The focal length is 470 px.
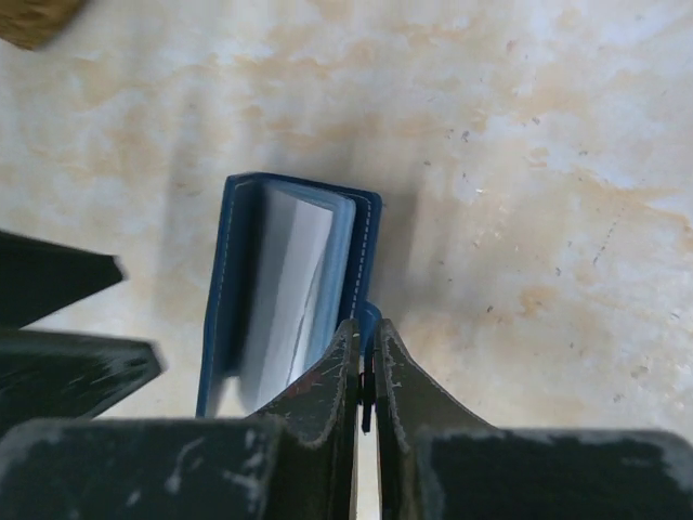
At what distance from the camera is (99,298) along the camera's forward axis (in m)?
0.29

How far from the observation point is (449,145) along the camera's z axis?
7.70 inches

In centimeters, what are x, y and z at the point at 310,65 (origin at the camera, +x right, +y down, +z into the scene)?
(-1.6, -9.0, 21.8)

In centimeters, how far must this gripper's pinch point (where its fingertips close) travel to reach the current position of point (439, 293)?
6.5

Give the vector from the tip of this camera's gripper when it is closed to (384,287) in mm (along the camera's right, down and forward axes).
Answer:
(10, -9, 65)

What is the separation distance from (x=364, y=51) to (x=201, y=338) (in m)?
0.17

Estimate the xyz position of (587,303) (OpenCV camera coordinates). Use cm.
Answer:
(9.6, 1.7, 17.9)

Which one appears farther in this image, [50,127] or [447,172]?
[50,127]

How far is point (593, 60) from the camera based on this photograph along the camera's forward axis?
0.17 m

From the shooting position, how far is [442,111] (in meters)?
0.20

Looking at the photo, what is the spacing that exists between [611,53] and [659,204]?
5.9 cm

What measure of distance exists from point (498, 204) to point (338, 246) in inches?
2.76

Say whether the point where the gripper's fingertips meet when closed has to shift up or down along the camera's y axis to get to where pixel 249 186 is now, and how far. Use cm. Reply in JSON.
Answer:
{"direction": "up", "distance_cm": 5.1}

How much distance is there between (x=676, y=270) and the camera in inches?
6.50

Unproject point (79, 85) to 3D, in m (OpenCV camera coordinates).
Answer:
(-0.152, -0.100, 0.278)

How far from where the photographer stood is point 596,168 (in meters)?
0.17

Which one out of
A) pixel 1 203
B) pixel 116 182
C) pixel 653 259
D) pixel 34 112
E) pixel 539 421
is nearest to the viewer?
pixel 653 259

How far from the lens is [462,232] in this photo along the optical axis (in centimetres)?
19.7

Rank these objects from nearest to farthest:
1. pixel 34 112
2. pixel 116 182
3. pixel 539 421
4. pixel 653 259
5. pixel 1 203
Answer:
pixel 653 259 → pixel 539 421 → pixel 116 182 → pixel 34 112 → pixel 1 203

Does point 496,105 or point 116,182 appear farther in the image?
point 116,182

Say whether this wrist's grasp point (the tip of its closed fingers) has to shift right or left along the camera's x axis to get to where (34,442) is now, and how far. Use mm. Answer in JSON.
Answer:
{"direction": "left", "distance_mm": 29}

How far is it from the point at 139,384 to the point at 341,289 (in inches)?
2.98

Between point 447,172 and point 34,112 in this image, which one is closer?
point 447,172

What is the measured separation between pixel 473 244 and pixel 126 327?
208 mm

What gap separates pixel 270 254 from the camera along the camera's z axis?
194 mm

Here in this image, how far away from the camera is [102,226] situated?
0.927 feet

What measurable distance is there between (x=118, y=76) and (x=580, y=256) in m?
0.25
